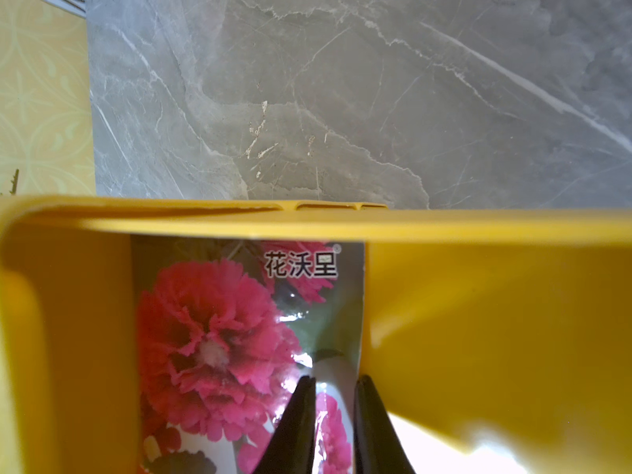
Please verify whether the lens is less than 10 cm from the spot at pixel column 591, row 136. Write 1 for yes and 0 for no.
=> 0
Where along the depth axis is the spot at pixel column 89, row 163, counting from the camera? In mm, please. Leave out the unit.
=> 520
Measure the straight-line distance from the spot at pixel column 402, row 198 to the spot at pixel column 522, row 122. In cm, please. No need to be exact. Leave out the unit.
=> 10
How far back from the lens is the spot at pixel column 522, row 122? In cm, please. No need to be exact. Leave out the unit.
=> 18
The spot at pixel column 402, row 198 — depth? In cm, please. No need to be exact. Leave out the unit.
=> 23
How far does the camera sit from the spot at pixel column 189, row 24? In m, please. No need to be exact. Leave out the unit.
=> 0.33
